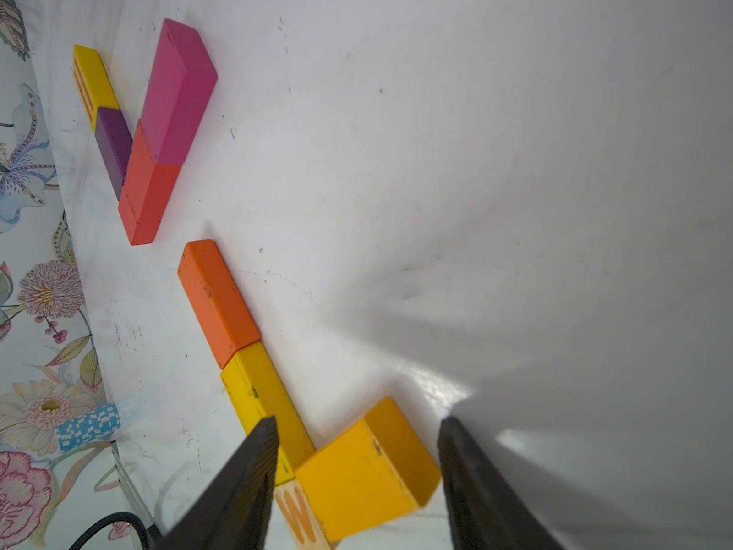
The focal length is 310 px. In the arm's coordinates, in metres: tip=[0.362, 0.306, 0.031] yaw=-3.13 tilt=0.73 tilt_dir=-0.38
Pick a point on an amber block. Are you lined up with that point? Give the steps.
Amber block: pixel (363, 471)
Spot straight below the gripper: (368, 430)
Gap right in the image ≈ -0.001 m
Gap up in the image ≈ -0.015 m
Image right, in the arm's axes = (cos(yaw), sin(yaw)) = (cos(-3.13), sin(-3.13)) = (-1.000, -0.012)
Image up, in the arm's axes = (-sin(yaw), cos(yaw)) = (0.012, -1.000)
Move = gap right × image right + gap up × image up = -0.001 × (-1.000, -0.012) + (-0.015) × (0.012, -1.000) = (0.001, 0.015) m
Target = tip + move = (0.362, 0.306) + (0.001, 0.015) = (0.363, 0.321) m
Length of the move = √(0.001² + 0.015²) = 0.015 m
Lined up (within 0.02 m)? 0.015 < 0.02, so yes
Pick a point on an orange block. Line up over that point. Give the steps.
Orange block: pixel (216, 299)
Spot straight below the gripper: (368, 430)
Gap right in the image ≈ -0.094 m
Gap up in the image ≈ 0.021 m
Image right, in the arm's axes = (cos(yaw), sin(yaw)) = (cos(-3.13), sin(-3.13)) = (-1.000, -0.012)
Image up, in the arm's axes = (-sin(yaw), cos(yaw)) = (0.012, -1.000)
Move = gap right × image right + gap up × image up = -0.094 × (-1.000, -0.012) + 0.021 × (0.012, -1.000) = (0.094, -0.020) m
Target = tip + move = (0.362, 0.306) + (0.094, -0.020) = (0.456, 0.286) m
Length of the move = √(0.094² + (-0.020)²) = 0.096 m
Lined up already (within 0.02 m)? 0.096 ≥ 0.02, so no
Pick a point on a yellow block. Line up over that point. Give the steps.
Yellow block: pixel (260, 395)
Spot straight below the gripper: (368, 430)
Gap right in the image ≈ -0.063 m
Gap up in the image ≈ -0.015 m (measured in the arm's xy plane; from this camera angle, the point appears above the landing spot)
Image right, in the arm's axes = (cos(yaw), sin(yaw)) = (cos(-3.13), sin(-3.13)) = (-1.000, -0.012)
Image up, in the arm's axes = (-sin(yaw), cos(yaw)) = (0.012, -1.000)
Move = gap right × image right + gap up × image up = -0.063 × (-1.000, -0.012) + (-0.015) × (0.012, -1.000) = (0.063, 0.016) m
Target = tip + move = (0.362, 0.306) + (0.063, 0.016) = (0.425, 0.322) m
Length of the move = √(0.063² + 0.016²) = 0.065 m
Lined up already (within 0.02 m)? 0.065 ≥ 0.02, so no
